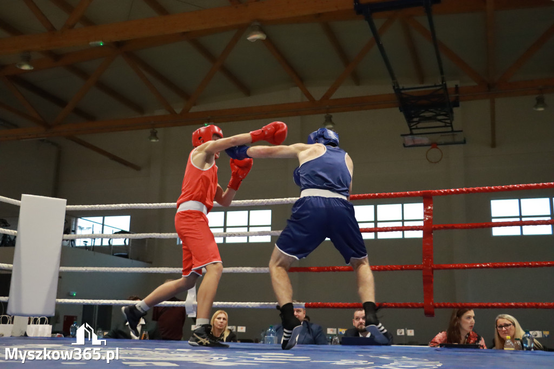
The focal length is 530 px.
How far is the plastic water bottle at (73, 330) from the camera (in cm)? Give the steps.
Edges: (75, 320), (71, 337)
True size ~ 22.0 cm
Size in pixels = sqrt((75 - 71)**2 + (337 - 320)**2) = 17 px
Distance = focal length * true size / size in pixels = 530 * 22.0 / 17 = 685.9 cm
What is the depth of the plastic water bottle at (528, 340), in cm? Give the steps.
Edges: (527, 331), (527, 350)
True size ~ 12.1 cm
Size in pixels = 350 - 331 = 19 px
Distance = focal length * true size / size in pixels = 530 * 12.1 / 19 = 337.5 cm
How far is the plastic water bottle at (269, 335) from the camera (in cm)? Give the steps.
Edges: (271, 325), (270, 344)
True size ~ 22.0 cm
Size in pixels = sqrt((271 - 270)**2 + (344 - 325)**2) = 19 px
Distance = focal length * true size / size in pixels = 530 * 22.0 / 19 = 613.7 cm
